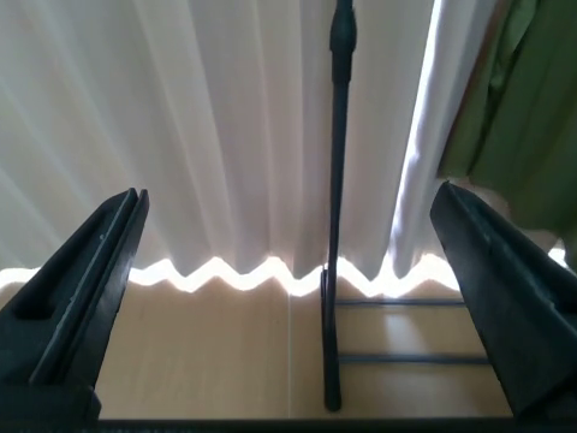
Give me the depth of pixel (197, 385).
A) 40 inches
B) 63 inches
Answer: A
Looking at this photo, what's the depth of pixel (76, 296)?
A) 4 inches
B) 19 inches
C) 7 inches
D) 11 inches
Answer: A
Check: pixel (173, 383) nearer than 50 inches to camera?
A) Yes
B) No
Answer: A
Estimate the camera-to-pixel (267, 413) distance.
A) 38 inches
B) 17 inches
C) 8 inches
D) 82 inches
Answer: A
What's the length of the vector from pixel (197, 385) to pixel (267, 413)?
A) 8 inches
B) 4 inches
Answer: A
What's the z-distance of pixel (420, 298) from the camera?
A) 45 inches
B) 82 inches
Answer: A
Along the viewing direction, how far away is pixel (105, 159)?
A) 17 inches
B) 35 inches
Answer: B
